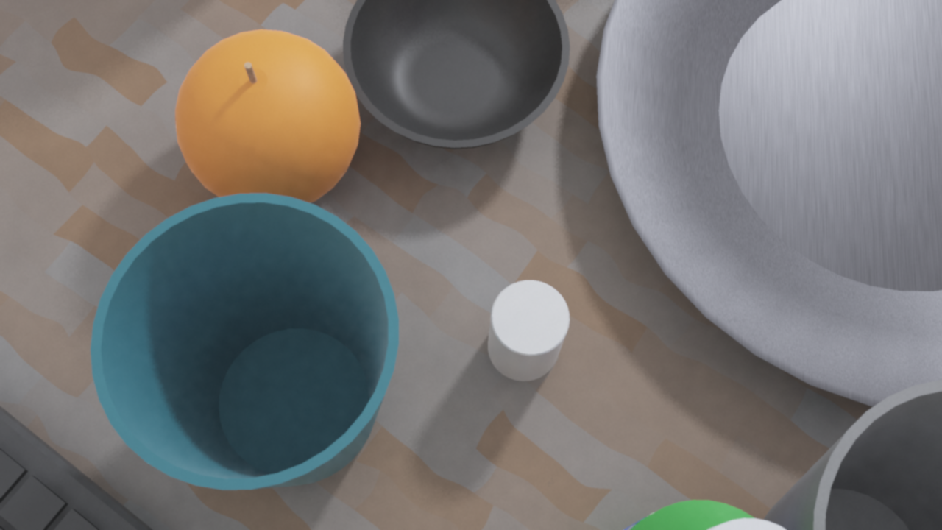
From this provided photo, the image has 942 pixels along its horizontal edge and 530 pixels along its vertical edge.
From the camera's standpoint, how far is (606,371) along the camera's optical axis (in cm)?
38.6

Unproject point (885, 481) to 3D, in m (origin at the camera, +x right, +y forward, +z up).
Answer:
(0.142, 0.351, -0.074)

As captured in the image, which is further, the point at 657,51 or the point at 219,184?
the point at 657,51

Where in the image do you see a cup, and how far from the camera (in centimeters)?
(246, 344), 38.1 centimeters

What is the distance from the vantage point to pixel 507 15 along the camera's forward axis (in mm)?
423

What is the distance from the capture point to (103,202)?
40.6 cm

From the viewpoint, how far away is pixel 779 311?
37.9cm

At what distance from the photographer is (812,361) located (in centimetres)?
36.7

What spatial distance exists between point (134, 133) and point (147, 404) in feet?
0.485

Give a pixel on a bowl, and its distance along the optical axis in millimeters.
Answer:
(456,66), 423 millimeters

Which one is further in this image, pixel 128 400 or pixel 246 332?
pixel 246 332

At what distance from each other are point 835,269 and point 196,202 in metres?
0.251

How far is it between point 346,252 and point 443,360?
0.297 ft

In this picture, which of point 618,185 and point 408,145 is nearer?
point 618,185

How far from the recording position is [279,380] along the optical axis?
37.9cm

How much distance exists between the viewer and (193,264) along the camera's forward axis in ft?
1.056

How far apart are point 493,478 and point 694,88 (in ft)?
0.578

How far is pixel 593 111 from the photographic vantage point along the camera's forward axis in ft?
1.384

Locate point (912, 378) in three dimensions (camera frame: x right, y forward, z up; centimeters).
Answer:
(15.8, 36.7, -4.1)
